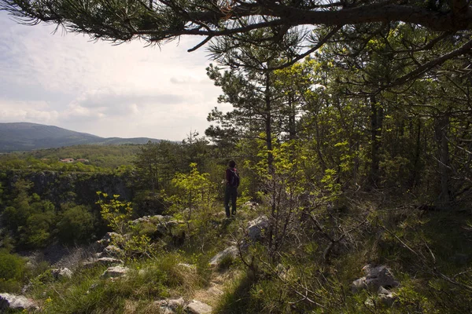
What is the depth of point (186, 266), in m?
3.998
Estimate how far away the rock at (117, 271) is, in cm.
351.6
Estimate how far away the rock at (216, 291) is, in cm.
370.3
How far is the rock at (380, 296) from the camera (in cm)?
216.8
